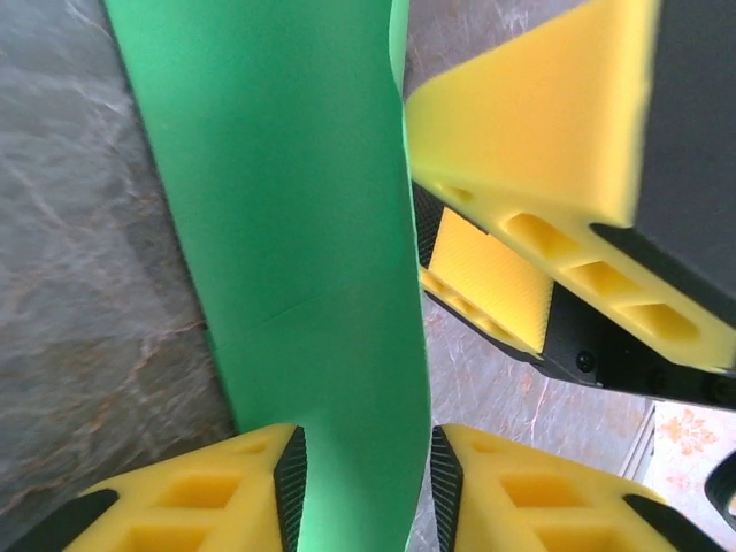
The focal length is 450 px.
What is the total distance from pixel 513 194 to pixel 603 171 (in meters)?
0.012

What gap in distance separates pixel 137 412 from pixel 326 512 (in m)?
0.051

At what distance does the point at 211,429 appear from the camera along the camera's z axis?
92 mm

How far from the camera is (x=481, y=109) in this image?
0.228ft

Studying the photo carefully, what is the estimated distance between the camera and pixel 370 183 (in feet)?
0.300

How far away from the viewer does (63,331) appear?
0.071 meters

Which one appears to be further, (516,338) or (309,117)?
(516,338)

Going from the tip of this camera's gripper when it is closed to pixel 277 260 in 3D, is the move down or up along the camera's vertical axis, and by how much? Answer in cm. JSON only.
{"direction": "up", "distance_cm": 3.8}

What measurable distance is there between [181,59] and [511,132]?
0.057m

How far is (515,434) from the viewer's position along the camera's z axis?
8.58 inches

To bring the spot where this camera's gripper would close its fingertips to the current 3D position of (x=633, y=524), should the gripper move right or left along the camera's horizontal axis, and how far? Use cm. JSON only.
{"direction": "right", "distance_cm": 3.3}

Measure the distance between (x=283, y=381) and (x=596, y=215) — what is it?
0.069 metres

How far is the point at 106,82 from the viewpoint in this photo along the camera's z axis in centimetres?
7.3

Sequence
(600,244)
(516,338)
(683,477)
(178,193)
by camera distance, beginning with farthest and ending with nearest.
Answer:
(683,477), (516,338), (178,193), (600,244)

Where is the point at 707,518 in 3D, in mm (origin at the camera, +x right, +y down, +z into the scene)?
(421, 294, 548)

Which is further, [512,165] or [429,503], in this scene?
[429,503]

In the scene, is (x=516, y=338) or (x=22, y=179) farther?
(x=516, y=338)

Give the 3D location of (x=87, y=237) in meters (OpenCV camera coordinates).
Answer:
(-0.044, -0.006, 0.073)

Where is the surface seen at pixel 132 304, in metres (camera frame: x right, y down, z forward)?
(-0.040, 0.005, 0.079)

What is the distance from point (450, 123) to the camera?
2.86 inches

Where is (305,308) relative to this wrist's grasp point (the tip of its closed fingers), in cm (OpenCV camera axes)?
(-1.3, -2.8, 0.2)

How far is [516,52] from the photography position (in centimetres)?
6.8

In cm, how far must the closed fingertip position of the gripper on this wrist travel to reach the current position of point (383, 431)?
1.1

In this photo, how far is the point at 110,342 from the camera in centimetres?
7.6

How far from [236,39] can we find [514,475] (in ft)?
0.288

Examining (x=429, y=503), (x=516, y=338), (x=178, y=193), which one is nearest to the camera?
(x=178, y=193)

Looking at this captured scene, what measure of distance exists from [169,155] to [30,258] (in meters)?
0.027
